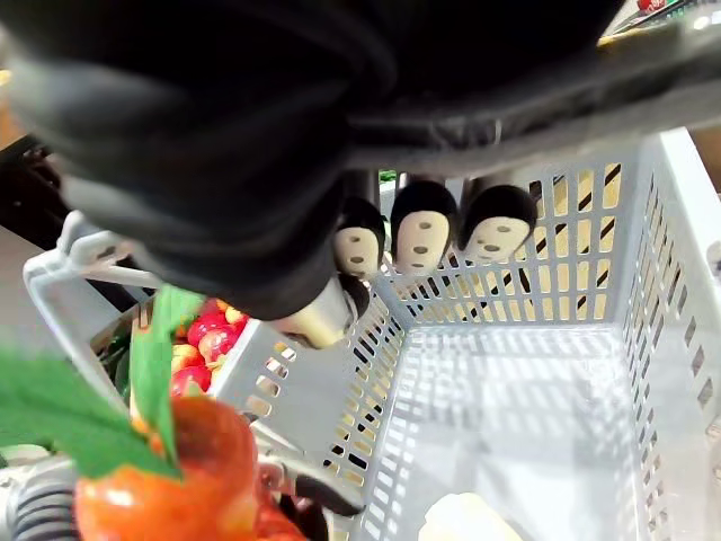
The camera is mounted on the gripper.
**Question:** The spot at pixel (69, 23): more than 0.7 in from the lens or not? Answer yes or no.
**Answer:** Yes

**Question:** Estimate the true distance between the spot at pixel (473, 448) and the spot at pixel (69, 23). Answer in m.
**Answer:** ~0.352 m

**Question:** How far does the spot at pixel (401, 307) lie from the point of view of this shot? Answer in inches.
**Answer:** ~15.3 in

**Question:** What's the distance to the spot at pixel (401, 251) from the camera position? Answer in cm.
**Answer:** ~10.4 cm

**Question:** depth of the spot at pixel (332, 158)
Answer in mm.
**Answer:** ~62 mm

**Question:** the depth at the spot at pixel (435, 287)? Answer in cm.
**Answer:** ~36.1 cm

